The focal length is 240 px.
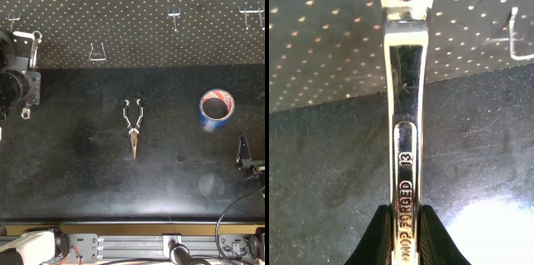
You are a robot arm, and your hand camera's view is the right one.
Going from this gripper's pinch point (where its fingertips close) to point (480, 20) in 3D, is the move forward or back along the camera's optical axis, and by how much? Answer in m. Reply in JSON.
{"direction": "forward", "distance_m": 0.112}

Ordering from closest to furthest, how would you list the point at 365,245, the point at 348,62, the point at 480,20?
the point at 365,245 < the point at 480,20 < the point at 348,62

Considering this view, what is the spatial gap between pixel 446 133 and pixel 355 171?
0.13 metres

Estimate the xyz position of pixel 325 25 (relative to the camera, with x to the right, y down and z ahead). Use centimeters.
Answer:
(-6.0, -8.4, 18.5)

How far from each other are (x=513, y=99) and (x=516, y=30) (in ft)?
0.33

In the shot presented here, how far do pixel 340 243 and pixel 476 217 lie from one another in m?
0.17

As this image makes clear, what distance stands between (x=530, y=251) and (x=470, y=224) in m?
0.07

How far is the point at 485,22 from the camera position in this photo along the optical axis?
0.21 m

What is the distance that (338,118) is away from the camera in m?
0.33

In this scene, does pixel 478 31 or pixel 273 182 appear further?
pixel 273 182

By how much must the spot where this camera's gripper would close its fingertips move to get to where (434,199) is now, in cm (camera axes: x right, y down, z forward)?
(4.1, 4.8, 20.1)

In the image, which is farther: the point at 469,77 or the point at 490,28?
the point at 469,77

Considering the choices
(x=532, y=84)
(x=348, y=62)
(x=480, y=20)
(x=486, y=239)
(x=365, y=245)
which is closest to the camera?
(x=365, y=245)

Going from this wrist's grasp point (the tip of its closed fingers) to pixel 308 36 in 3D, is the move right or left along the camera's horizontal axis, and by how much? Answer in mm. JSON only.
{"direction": "left", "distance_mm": 75}

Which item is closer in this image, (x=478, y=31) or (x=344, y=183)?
(x=478, y=31)

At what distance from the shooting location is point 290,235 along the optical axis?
0.31 m

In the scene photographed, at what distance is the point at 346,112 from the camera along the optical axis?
32.6cm

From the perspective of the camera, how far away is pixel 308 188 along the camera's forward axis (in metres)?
0.32

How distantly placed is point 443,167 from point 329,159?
5.95 inches

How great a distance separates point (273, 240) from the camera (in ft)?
1.02

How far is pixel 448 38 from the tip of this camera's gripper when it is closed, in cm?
18.8

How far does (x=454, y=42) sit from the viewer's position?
235mm

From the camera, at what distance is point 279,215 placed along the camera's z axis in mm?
315

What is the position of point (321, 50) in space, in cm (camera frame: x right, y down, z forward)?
(-7.3, -7.4, 21.6)

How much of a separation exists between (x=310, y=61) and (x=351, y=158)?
0.449 ft

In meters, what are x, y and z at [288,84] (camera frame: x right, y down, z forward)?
(-0.127, -0.054, 0.267)

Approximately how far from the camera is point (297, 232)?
309mm
